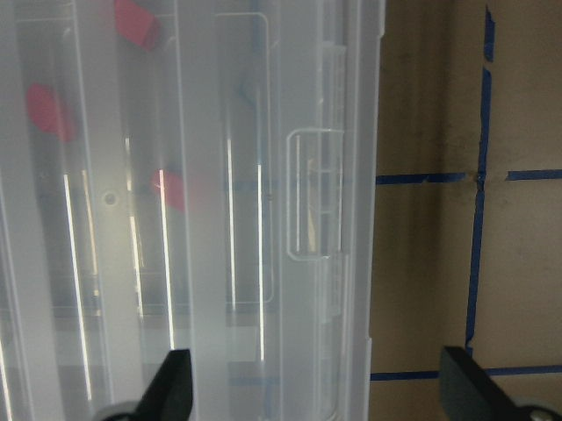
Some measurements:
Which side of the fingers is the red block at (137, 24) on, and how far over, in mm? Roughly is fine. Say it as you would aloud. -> left: one hundred twelve millimetres
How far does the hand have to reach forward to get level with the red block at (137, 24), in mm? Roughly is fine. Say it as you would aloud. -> one hundred thirty-two millimetres
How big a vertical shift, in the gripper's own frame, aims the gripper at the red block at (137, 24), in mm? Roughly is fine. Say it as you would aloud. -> up: one hundred seventy-four millimetres
